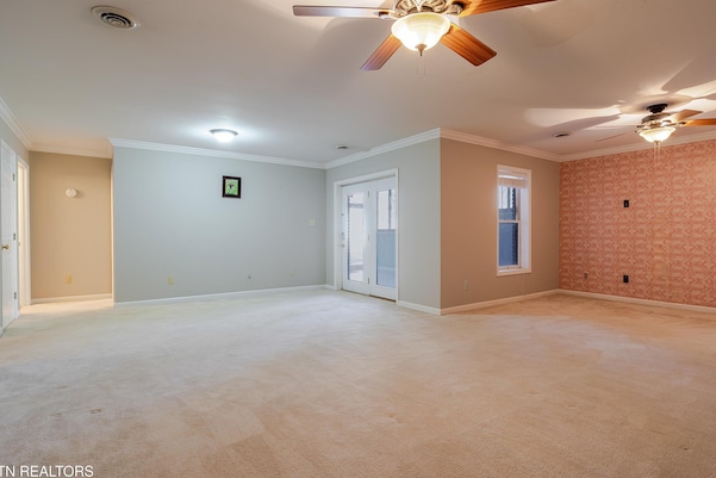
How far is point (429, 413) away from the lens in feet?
7.70

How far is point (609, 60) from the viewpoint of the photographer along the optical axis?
3.04 m

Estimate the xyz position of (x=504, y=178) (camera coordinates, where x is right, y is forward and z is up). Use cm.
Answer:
(239, 619, 99)

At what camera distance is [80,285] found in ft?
21.8

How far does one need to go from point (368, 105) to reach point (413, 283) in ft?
8.68

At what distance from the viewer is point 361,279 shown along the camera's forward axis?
23.1ft

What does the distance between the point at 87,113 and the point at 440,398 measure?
16.1ft

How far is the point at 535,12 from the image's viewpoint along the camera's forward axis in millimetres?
2364

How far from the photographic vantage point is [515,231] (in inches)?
260

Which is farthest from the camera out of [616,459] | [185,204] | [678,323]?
[185,204]

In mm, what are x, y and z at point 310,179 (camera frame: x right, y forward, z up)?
(-938, 7603, 1177)

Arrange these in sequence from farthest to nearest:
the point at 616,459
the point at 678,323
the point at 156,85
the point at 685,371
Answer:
1. the point at 678,323
2. the point at 156,85
3. the point at 685,371
4. the point at 616,459

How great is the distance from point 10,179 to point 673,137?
9.01m

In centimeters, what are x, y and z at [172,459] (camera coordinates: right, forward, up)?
(-91, 189, -108)

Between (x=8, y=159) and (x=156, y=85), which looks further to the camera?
(x=8, y=159)

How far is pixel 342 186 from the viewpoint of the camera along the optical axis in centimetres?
746

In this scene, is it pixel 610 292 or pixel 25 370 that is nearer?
pixel 25 370

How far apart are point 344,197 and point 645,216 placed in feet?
16.4

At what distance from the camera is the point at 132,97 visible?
3949mm

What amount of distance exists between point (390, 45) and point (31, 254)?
22.6 ft

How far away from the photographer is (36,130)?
535 centimetres

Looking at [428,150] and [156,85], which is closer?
[156,85]

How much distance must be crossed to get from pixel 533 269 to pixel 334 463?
5617 mm
